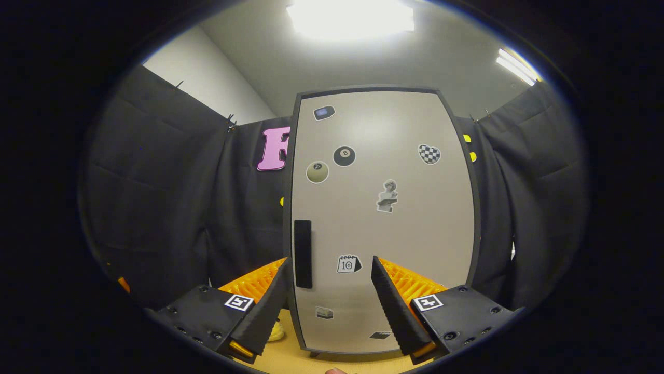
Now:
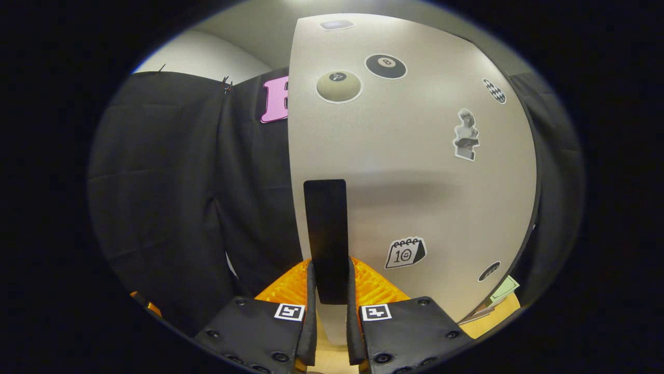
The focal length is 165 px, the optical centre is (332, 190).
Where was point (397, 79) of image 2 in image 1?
[348, 166]
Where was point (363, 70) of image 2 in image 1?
[331, 161]
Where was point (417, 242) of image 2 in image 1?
[354, 258]
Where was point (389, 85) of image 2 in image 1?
[343, 170]
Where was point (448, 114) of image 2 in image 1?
[376, 185]
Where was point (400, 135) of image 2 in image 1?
[343, 198]
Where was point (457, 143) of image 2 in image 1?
[379, 203]
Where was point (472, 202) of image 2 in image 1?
[389, 235]
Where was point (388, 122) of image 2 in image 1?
[338, 191]
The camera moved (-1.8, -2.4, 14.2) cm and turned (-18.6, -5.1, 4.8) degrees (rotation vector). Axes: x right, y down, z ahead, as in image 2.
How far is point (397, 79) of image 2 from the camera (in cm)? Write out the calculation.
Match in image 1: (348, 166)
Lens distortion: too large to triangulate
Estimated depth: about 12.3 cm
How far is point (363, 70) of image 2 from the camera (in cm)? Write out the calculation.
Match in image 1: (331, 161)
Lens distortion: too large to triangulate
Estimated depth: about 12.7 cm
